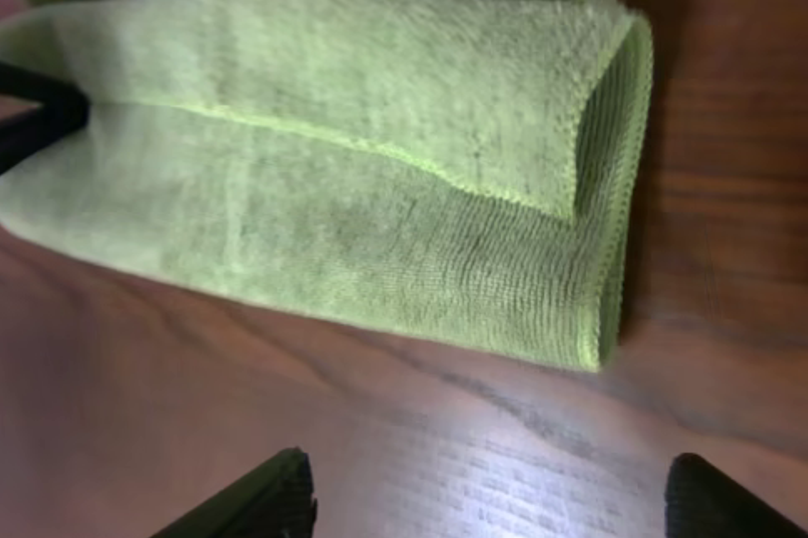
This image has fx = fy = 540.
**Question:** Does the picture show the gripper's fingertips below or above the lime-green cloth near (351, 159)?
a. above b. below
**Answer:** b. below

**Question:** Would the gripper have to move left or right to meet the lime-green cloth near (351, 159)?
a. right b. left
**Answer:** b. left

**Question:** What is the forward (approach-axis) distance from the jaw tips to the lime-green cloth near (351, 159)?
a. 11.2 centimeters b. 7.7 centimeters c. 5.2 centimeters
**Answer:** a. 11.2 centimeters

